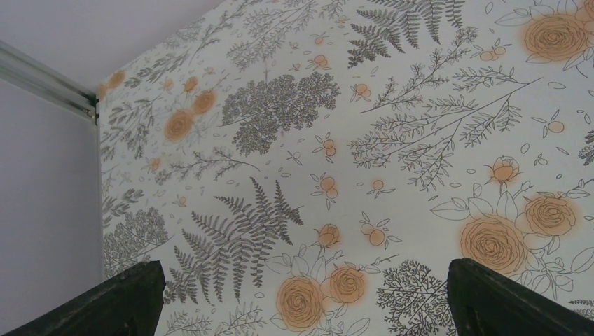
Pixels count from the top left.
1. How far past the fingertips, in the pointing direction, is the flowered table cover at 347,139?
The flowered table cover at 347,139: 18.3 cm.
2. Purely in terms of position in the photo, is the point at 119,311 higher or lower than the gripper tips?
The point at 119,311 is lower in the photo.
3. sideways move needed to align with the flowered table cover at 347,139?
For the flowered table cover at 347,139: 4.0 cm to the right.
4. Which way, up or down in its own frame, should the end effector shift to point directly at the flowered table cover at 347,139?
To aim directly at the flowered table cover at 347,139, the end effector must shift, in its own frame, down.
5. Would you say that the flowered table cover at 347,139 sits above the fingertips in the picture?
Yes.
